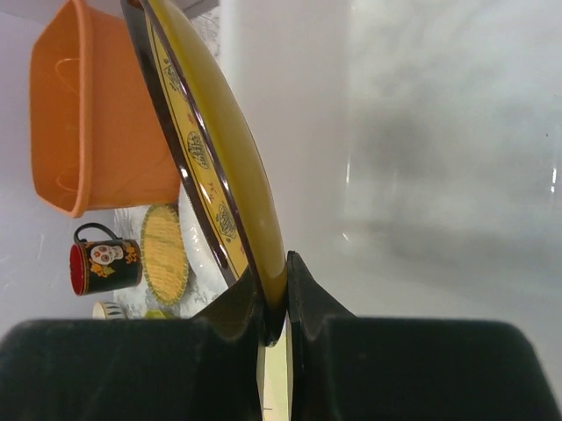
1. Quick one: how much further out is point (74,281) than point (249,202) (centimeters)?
by 58.6 cm
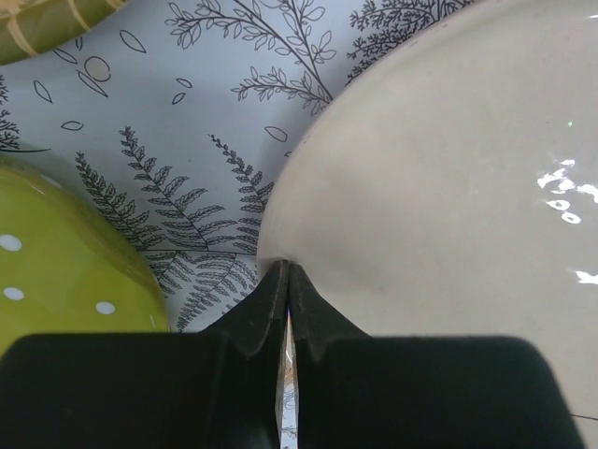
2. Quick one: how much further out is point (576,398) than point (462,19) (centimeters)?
by 8.2 cm
